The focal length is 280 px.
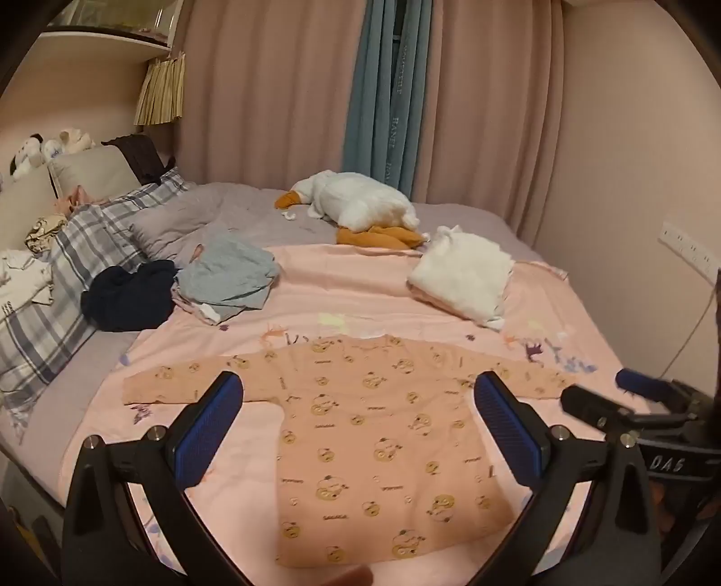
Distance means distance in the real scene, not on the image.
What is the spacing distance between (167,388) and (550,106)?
200.8 cm

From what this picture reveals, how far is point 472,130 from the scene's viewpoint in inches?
47.28

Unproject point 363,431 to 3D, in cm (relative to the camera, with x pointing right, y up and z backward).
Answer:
(0.5, -22.6, -43.0)

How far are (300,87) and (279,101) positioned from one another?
129mm

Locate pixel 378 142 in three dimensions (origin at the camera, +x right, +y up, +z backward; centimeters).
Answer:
(8.8, 77.4, -123.6)

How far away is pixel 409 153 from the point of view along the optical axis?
1.26 metres

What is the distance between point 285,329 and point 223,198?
33.46 inches

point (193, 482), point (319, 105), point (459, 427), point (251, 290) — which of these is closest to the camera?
point (193, 482)

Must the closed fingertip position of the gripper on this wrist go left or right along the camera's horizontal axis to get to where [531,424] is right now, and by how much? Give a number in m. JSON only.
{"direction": "right", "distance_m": 0.054}

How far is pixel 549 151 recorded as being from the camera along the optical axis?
45.78 inches

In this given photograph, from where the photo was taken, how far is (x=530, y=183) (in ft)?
4.50

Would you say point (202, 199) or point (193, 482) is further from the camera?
point (202, 199)

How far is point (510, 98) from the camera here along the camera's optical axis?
105.7 centimetres

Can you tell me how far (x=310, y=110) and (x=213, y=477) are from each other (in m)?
1.46

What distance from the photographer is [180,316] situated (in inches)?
23.51

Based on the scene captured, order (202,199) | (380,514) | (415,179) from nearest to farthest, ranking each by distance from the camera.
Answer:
(380,514)
(202,199)
(415,179)

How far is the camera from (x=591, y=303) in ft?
3.46

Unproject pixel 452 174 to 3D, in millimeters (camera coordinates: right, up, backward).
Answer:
(501, 673, -1356)

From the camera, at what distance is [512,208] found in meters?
1.52

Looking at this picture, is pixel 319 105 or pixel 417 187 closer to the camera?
pixel 319 105

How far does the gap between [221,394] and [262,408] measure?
41.6 cm

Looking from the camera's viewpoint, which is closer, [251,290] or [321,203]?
[251,290]

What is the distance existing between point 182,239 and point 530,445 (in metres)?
1.01

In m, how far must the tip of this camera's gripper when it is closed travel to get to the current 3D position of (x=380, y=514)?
0.33

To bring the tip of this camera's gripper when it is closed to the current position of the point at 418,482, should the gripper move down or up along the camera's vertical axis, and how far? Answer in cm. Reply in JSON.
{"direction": "down", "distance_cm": 25.2}

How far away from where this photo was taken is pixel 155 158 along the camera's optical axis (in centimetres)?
94.9

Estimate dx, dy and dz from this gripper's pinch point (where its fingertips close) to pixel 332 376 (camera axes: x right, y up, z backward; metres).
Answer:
(-0.054, -0.120, -0.396)
